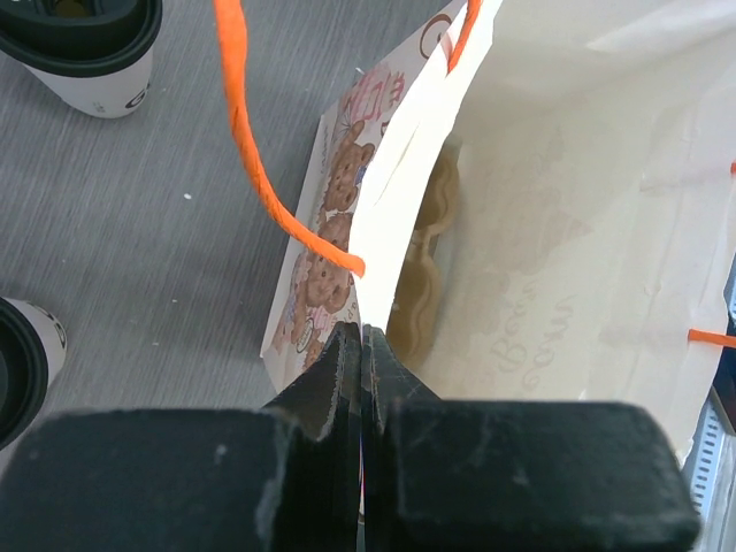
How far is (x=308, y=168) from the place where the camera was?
1.235 feet

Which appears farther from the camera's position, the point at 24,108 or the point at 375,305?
the point at 24,108

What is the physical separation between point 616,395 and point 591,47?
6.60 inches

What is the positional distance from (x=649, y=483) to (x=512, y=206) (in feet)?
0.909

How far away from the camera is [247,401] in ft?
1.189

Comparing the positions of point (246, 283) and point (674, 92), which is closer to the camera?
point (674, 92)

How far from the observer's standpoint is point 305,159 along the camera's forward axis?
0.381 meters

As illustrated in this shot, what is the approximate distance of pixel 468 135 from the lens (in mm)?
332

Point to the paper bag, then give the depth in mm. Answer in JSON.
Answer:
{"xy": [556, 328], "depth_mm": 236}

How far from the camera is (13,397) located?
0.676 feet

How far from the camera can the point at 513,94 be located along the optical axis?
0.274 metres

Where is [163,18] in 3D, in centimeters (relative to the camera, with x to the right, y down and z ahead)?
(-15.6, -19.7, 34.0)

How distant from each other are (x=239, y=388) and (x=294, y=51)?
282 millimetres

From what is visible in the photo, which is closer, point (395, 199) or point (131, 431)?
point (131, 431)

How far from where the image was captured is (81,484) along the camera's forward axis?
0.031 m

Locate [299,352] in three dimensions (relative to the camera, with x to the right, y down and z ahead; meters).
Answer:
(-0.037, 0.039, 0.241)

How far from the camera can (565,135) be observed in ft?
0.851

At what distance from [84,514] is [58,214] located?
1.157 ft
